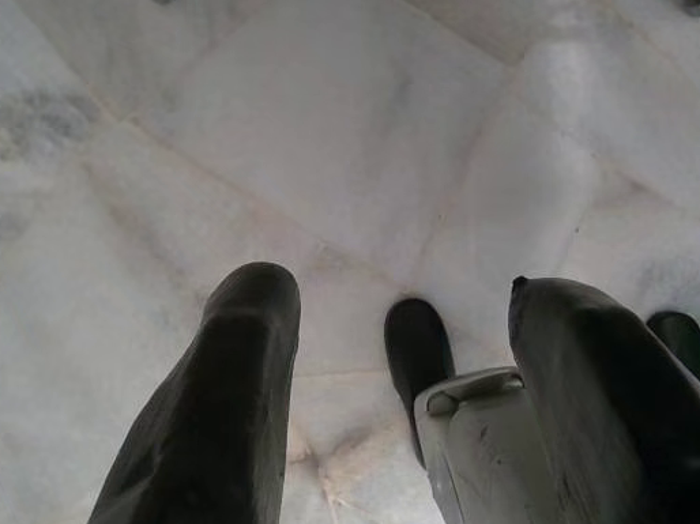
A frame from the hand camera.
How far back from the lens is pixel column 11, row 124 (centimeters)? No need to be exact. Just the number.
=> 66
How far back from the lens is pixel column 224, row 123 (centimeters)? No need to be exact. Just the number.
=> 66
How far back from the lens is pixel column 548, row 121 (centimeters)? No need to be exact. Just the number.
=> 65
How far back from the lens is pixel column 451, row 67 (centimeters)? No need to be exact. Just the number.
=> 65
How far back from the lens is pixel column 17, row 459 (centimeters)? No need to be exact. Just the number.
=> 67
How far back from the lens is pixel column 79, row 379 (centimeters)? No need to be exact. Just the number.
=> 66
